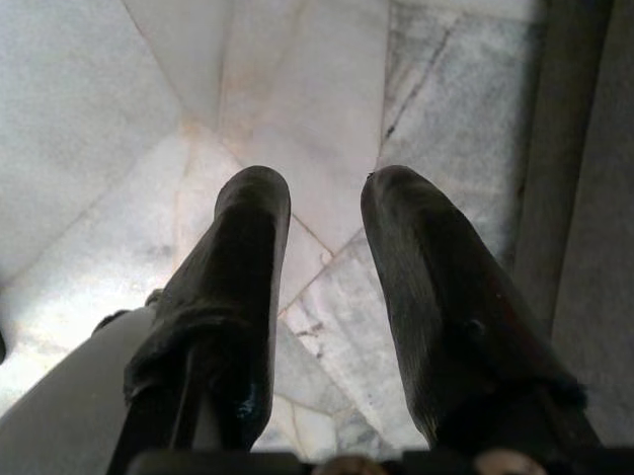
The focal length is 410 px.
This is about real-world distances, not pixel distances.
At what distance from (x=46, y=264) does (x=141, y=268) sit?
13.6cm

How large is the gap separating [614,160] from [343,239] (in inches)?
14.94

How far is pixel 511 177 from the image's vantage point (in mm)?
714

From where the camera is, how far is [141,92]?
603mm

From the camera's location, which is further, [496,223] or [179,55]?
[496,223]

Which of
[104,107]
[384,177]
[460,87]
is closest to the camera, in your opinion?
[384,177]

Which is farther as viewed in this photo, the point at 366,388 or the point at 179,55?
the point at 366,388

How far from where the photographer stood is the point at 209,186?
0.634 meters

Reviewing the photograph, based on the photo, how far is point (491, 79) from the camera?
68.4cm

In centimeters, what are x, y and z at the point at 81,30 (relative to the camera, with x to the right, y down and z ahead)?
(-33.7, -29.6, 58.3)

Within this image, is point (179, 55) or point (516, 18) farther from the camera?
point (516, 18)

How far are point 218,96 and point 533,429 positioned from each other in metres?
0.630

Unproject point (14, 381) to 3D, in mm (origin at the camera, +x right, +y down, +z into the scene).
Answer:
(-459, 218, 628)

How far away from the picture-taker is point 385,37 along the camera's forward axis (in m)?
0.650

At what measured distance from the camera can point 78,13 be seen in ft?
1.906

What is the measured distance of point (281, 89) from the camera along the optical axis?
632 millimetres

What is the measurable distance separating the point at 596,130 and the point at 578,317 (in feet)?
0.756

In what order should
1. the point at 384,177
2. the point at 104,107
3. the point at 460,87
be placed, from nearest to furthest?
the point at 384,177 < the point at 104,107 < the point at 460,87

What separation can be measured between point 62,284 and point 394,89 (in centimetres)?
59.9

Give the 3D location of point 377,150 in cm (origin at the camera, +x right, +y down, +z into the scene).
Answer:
(9.8, -14.3, 67.1)

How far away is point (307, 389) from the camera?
0.727 meters

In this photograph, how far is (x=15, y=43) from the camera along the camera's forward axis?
0.574 metres

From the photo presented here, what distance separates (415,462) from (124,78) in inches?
26.39
